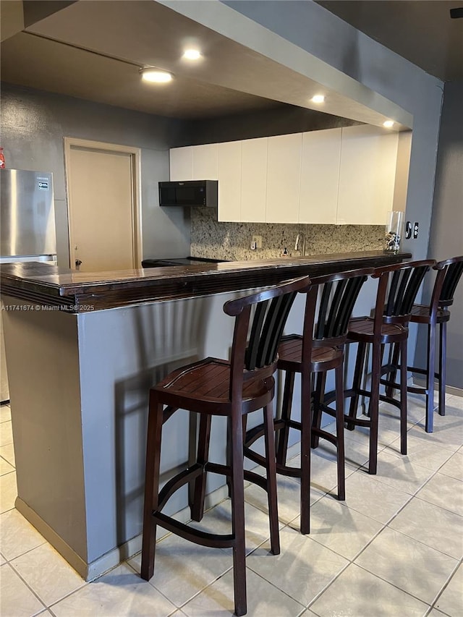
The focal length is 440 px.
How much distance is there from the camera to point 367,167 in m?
3.34

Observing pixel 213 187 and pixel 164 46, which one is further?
pixel 213 187

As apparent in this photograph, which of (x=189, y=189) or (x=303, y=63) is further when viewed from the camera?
(x=189, y=189)

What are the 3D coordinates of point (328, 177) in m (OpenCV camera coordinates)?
(0.78, -1.05, 3.54)

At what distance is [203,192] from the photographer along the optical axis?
437 cm

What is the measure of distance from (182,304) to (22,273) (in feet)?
2.13

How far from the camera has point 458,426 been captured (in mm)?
3135

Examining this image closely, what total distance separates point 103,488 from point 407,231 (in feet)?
9.10

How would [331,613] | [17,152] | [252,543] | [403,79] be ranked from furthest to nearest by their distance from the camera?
[17,152]
[403,79]
[252,543]
[331,613]

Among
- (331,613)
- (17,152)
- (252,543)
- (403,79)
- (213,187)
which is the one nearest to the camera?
(331,613)

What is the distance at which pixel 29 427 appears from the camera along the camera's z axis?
1.94 meters

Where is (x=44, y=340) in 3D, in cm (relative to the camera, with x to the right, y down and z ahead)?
(-73, 12, 172)

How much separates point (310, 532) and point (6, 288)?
1.68 metres

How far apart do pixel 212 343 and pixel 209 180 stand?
8.98ft

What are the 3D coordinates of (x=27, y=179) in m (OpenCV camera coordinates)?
(-1.50, -0.95, 3.25)

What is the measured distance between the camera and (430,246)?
12.1 ft

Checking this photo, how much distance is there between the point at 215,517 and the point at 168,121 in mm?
3983

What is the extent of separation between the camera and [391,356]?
3.52 metres

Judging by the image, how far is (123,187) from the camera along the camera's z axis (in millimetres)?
4523

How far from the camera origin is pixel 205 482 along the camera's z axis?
83.1 inches

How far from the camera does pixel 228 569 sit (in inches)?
70.5

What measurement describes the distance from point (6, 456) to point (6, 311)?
1.20 metres

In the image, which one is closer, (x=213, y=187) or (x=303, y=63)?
(x=303, y=63)
